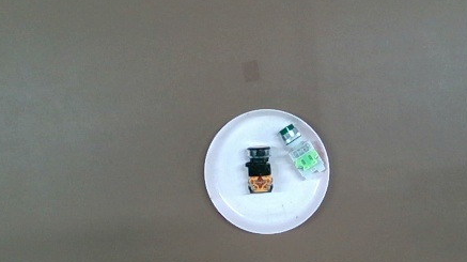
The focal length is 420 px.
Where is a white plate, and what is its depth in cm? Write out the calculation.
Position in the image: (267, 211)
Edges: (204, 171), (329, 171)
Apparent span = 329 - 204 = 125 px
Physical span ≈ 18.6 cm
Depth = focal length × physical span / apparent span = 420 × 18.6 / 125 = 62.5 cm
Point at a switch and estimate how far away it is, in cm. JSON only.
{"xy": [262, 172], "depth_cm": 60.3}
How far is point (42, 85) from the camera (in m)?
0.62
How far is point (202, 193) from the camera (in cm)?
62.9
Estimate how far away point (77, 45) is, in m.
0.62
